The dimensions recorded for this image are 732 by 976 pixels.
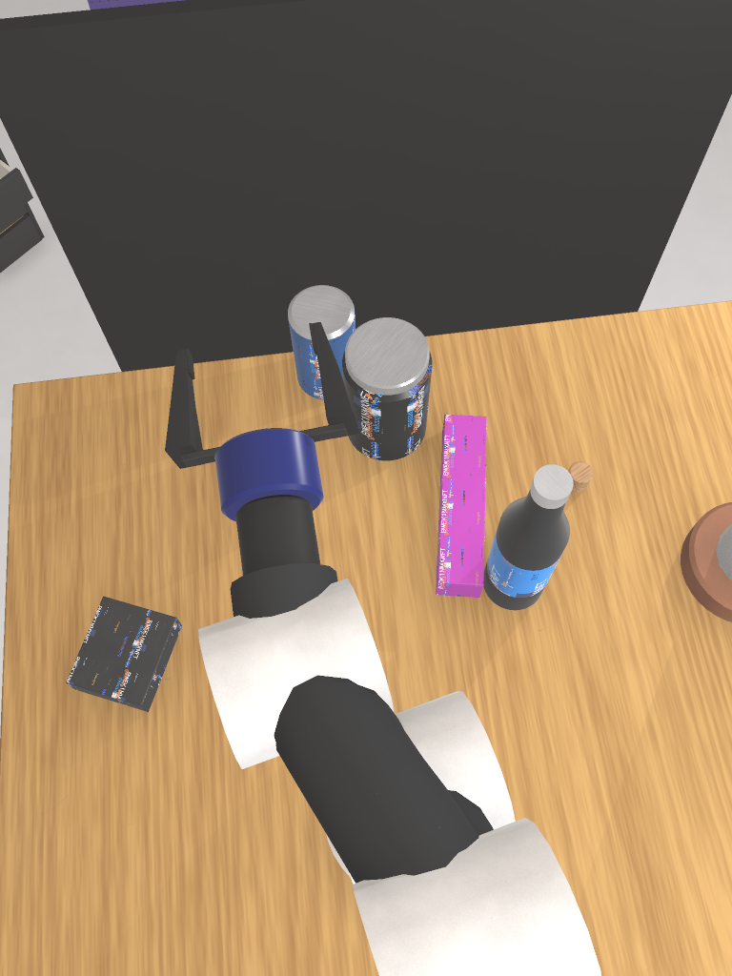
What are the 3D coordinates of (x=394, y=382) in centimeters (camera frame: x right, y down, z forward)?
(2.5, -9.5, 83.1)

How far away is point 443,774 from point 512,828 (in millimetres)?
61

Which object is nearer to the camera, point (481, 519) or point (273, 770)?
point (273, 770)

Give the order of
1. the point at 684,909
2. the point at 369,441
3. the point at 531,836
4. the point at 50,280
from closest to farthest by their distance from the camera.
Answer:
the point at 531,836 → the point at 684,909 → the point at 369,441 → the point at 50,280

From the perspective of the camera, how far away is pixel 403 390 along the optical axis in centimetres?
83.8

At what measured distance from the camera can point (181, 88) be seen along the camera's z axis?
3.640 ft

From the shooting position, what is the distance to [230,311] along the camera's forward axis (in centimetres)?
152.1

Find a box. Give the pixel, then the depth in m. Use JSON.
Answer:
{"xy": [125, 654], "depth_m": 0.850}

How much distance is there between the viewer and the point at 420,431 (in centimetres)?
93.5

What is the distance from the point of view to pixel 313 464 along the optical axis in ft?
2.331

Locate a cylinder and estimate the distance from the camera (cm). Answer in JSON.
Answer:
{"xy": [580, 476], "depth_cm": 92.5}

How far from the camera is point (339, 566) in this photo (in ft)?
2.999

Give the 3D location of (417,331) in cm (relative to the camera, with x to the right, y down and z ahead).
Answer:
(4.8, -14.6, 85.4)

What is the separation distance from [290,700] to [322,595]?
8.0 cm

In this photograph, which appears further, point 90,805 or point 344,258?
point 344,258

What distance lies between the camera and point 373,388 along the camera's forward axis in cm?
83.4

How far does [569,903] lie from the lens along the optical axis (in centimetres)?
50.2

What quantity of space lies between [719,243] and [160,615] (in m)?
1.693

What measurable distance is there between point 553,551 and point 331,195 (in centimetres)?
74.9
